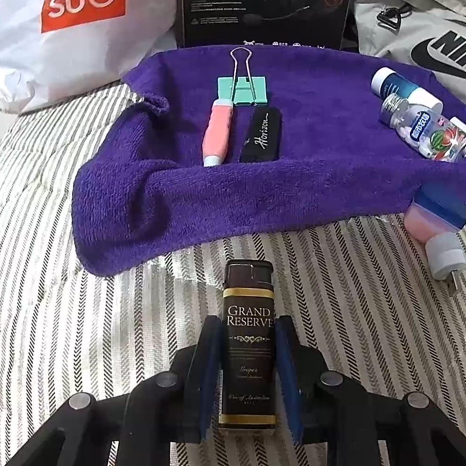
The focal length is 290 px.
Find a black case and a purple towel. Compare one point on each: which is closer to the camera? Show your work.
Black case: at (261, 142), depth ≈ 17.7 cm
Purple towel: at (298, 188), depth ≈ 13.8 cm
Compare the depths: 13.8 < 17.7
Closer: purple towel
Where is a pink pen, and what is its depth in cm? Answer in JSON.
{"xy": [217, 132], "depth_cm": 18.2}
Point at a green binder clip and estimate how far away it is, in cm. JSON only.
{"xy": [242, 87], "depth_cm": 21.8}
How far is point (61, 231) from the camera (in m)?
0.154
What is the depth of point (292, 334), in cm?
10.4
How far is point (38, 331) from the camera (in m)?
0.118
